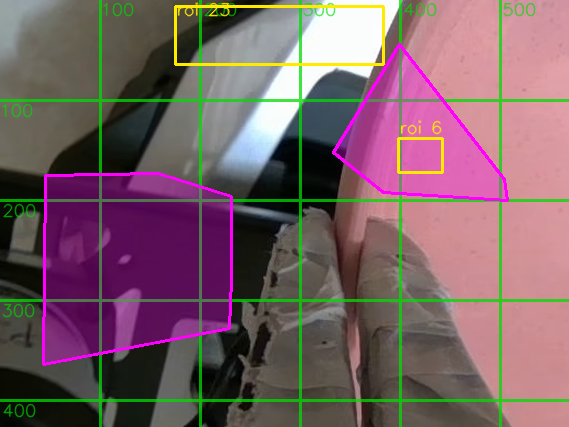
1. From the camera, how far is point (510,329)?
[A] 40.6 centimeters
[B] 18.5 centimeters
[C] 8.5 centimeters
B
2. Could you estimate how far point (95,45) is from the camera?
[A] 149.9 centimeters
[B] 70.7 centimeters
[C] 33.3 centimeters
B
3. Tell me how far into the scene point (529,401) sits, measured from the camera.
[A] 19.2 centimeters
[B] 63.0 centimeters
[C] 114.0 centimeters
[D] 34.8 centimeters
A
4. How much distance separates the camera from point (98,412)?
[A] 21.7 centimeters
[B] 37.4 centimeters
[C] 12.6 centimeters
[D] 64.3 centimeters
A
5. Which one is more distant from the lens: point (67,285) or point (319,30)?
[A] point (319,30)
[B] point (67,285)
A
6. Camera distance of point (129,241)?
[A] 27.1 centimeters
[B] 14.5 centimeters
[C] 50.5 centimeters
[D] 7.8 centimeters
A
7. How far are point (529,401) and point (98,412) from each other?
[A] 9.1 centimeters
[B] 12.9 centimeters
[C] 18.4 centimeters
B
